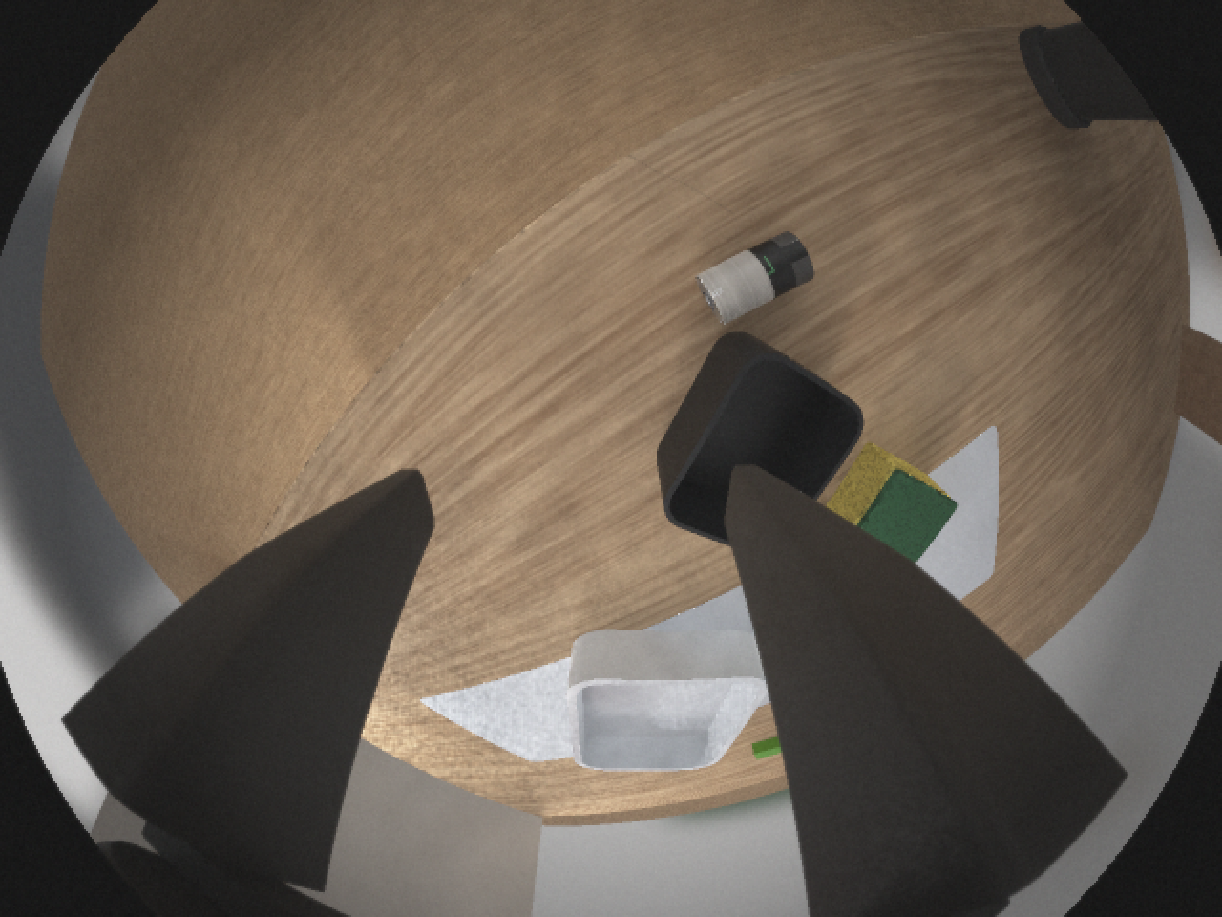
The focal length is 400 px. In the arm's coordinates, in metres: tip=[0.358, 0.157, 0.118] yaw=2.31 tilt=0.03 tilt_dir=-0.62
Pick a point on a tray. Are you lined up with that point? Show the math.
Tray: at (751, 430)
Where the gripper would land: (599, 372)
Gap right in the image ~ 0.082 m
Gap up in the image ~ -0.030 m
Image right, in the arm's axes = (cos(yaw), sin(yaw)) = (cos(2.31), sin(2.31)) = (-0.674, 0.739)
Image up, in the arm's axes = (-sin(yaw), cos(yaw)) = (-0.739, -0.674)
Move = gap right * image right + gap up * image up = 0.082 * (-0.674, 0.739) + (-0.030) * (-0.739, -0.674) = (-0.033, 0.081) m
Goal = tip + move = (0.358, 0.157) + (-0.033, 0.081) = (0.325, 0.238) m
Distance to move = sqrt((-0.033)**2 + 0.081**2) = 0.087 m
Lined up (within 0.02 m)? 0.087 >= 0.02, so no
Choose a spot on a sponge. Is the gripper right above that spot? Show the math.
Sponge: at (892, 501)
Where the gripper would land: (599, 372)
Gap right in the image ~ 0.164 m
Gap up in the image ~ -0.055 m
Image right, in the arm's axes = (cos(yaw), sin(yaw)) = (cos(2.31), sin(2.31)) = (-0.674, 0.739)
Image up, in the arm's axes = (-sin(yaw), cos(yaw)) = (-0.739, -0.674)
Move = gap right * image right + gap up * image up = 0.164 * (-0.674, 0.739) + (-0.055) * (-0.739, -0.674) = (-0.070, 0.158) m
Goal = tip + move = (0.358, 0.157) + (-0.070, 0.158) = (0.288, 0.315) m
Distance to move = sqrt((-0.070)**2 + 0.158**2) = 0.173 m
Lined up (within 0.02 m)? 0.173 >= 0.02, so no
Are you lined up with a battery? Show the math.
Battery: at (755, 276)
Where the gripper would land: (599, 372)
Gap right in the image ~ 0.068 m
Gap up in the image ~ 0.053 m
Image right, in the arm's axes = (cos(yaw), sin(yaw)) = (cos(2.31), sin(2.31)) = (-0.674, 0.739)
Image up, in the arm's axes = (-sin(yaw), cos(yaw)) = (-0.739, -0.674)
Move = gap right * image right + gap up * image up = 0.068 * (-0.674, 0.739) + 0.053 * (-0.739, -0.674) = (-0.085, 0.015) m
Goal = tip + move = (0.358, 0.157) + (-0.085, 0.015) = (0.273, 0.172) m
Distance to move = sqrt((-0.085)**2 + 0.015**2) = 0.086 m
Lined up (within 0.02 m)? 0.086 >= 0.02, so no
